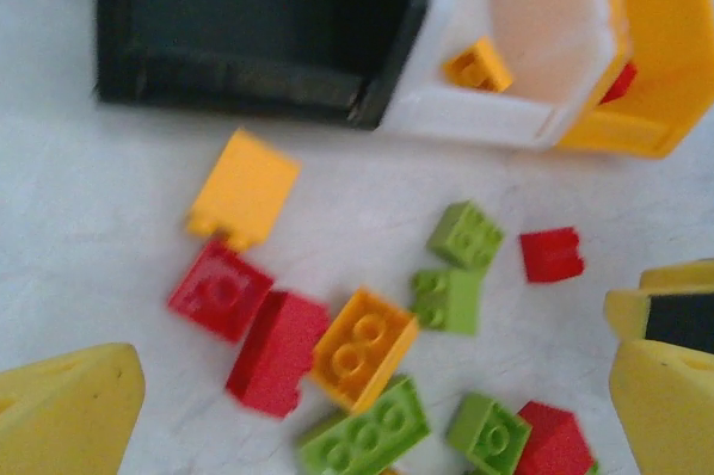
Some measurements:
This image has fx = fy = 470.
* **fingertip advance needed to reach the yellow brick at <363, 346> (centimetres):** 9
